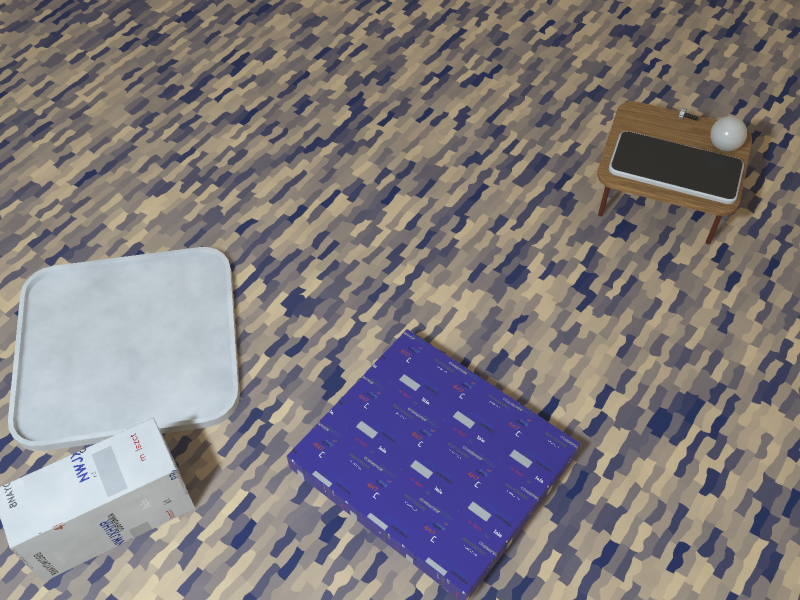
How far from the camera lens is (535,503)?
0.927 meters

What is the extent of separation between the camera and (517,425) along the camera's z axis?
97.7cm

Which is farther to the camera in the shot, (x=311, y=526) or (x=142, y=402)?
(x=142, y=402)

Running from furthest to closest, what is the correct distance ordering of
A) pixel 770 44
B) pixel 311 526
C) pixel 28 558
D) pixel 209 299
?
pixel 770 44
pixel 209 299
pixel 311 526
pixel 28 558

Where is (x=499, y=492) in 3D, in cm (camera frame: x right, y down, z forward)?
(10.1, 19.5, 93.3)

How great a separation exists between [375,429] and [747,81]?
2.562ft

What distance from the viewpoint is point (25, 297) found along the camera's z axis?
3.628ft

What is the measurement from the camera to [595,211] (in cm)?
119.0

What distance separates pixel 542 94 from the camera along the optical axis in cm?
131.7

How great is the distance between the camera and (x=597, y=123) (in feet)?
4.208

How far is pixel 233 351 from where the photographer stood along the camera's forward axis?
1.056 meters

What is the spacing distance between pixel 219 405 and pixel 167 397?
61 mm

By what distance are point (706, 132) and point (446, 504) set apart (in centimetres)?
59.1

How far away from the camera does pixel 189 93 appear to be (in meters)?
1.325

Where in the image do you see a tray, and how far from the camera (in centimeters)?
[124,348], 107.1 centimeters

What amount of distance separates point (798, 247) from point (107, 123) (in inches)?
36.95

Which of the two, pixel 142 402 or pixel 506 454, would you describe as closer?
pixel 506 454

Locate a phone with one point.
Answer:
(677, 167)

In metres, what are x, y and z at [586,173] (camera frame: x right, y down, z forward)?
(0.249, -0.169, 1.228)
